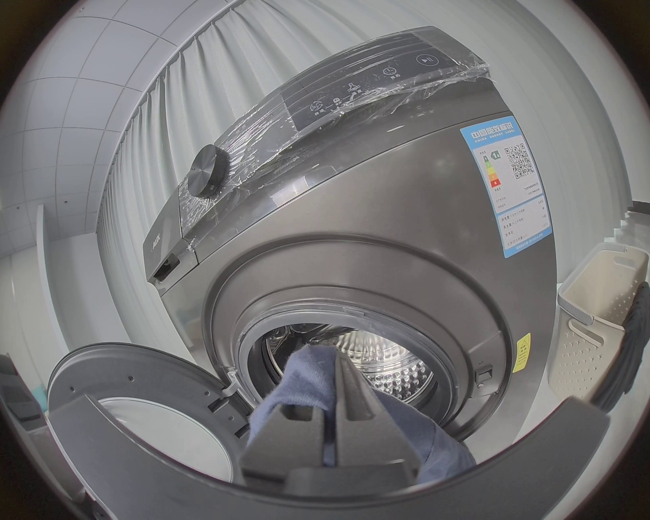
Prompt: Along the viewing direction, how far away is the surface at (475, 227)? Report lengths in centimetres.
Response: 11.1

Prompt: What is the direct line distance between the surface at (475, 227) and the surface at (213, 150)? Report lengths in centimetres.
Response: 25.5

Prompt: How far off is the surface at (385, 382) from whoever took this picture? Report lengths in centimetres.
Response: 39.0

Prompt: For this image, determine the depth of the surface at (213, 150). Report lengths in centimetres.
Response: 14.8

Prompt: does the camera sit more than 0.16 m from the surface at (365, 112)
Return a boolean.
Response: False

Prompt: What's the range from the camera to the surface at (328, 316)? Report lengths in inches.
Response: 6.7

